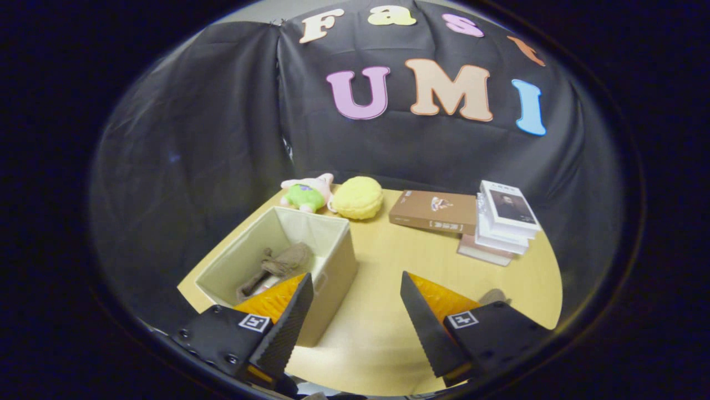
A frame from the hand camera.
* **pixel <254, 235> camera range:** 35.7 centimetres.
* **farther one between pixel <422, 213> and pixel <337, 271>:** Pixel <422, 213>.
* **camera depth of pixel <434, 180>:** 77.8 centimetres.
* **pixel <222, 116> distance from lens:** 50.7 centimetres.
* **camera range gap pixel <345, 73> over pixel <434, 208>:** 9.8 centimetres.
